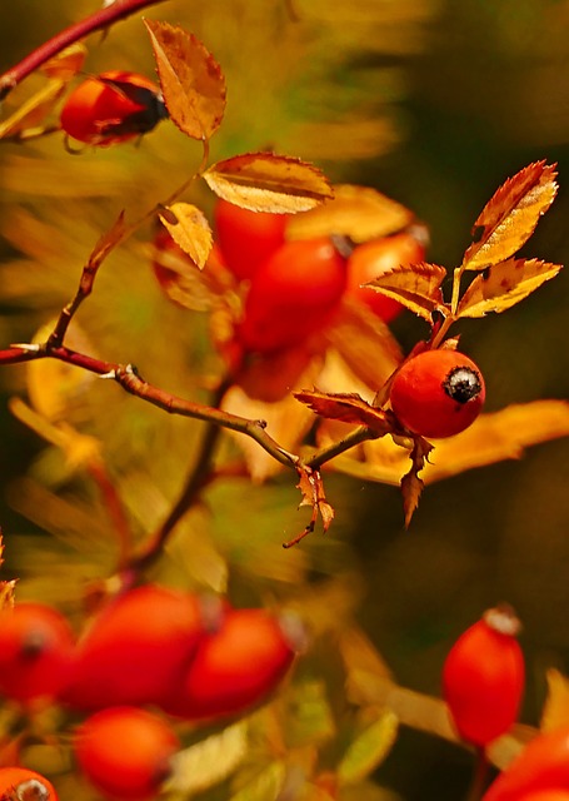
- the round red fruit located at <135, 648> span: 1 inch
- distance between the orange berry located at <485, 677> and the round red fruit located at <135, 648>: 2 inches
